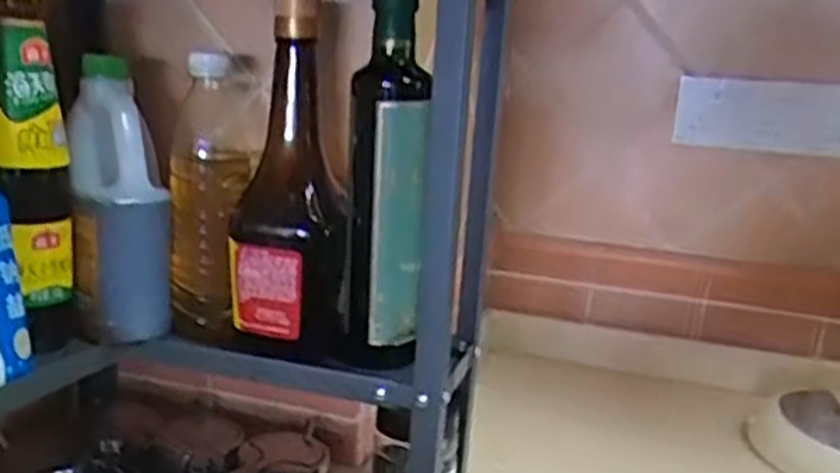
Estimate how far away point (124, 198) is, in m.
0.68
